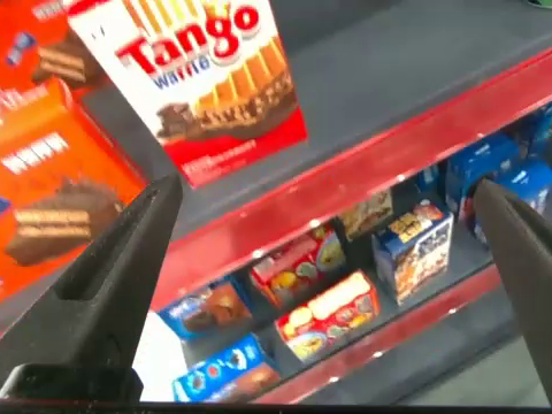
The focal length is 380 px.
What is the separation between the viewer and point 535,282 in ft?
0.289

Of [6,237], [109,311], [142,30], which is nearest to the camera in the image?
[109,311]

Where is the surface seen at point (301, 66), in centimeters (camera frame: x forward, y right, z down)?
(32.5, 2.3, -12.2)

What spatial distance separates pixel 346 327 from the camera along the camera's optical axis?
0.542 m

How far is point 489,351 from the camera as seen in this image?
0.880 m

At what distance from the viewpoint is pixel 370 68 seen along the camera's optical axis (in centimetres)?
30.1

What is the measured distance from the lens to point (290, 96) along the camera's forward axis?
24.3 centimetres

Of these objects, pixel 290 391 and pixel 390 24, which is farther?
pixel 290 391

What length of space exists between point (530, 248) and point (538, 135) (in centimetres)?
60.4

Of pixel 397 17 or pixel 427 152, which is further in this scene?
pixel 397 17

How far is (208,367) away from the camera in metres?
0.514

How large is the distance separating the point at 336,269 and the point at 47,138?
499mm

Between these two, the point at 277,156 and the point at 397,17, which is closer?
the point at 277,156

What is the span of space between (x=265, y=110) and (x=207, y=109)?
0.121ft

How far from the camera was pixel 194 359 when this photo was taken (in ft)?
2.005

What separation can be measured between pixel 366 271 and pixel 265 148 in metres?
0.399

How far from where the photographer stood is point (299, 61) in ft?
1.079

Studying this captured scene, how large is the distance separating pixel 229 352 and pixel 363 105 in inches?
15.15

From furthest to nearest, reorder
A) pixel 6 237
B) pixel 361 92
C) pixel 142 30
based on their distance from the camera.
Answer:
pixel 361 92 > pixel 6 237 > pixel 142 30

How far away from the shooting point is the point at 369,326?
54.8 cm

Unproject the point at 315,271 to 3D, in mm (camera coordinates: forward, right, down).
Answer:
(607, 66, 105)

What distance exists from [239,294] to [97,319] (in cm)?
53.5

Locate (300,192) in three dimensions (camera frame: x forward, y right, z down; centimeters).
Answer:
(26.2, 1.8, -1.0)
